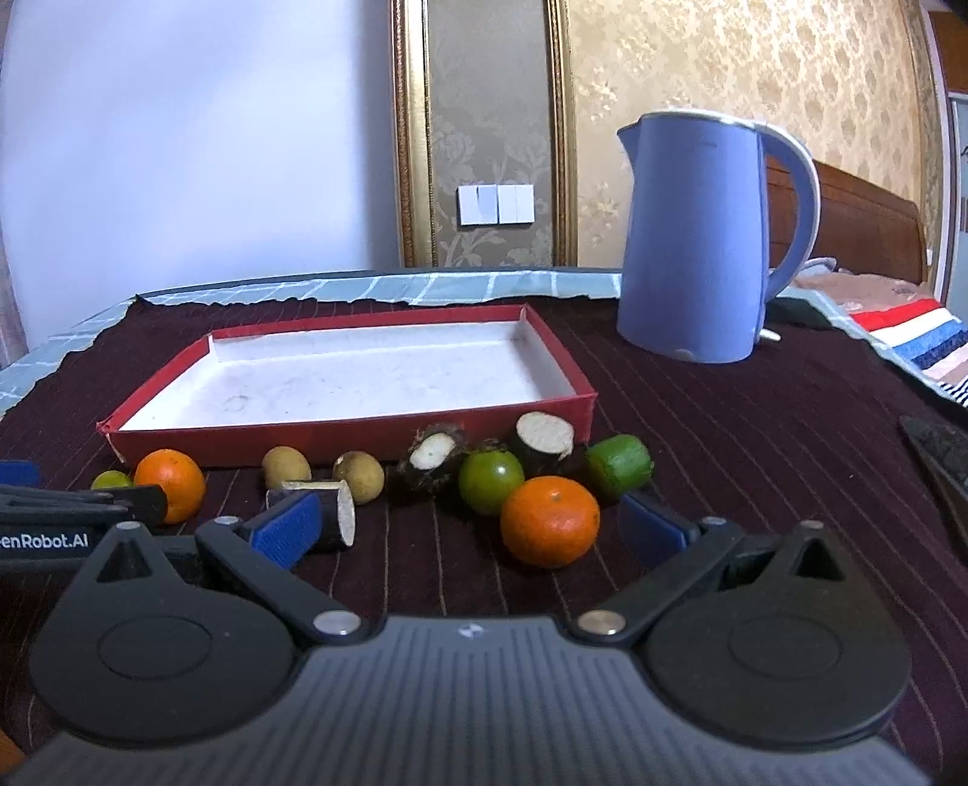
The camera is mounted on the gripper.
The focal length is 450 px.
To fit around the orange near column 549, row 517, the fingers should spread 4.1 centimetres.
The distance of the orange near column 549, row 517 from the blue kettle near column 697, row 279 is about 27.9 centimetres.
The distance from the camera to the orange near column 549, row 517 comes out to 17.3 centimetres.
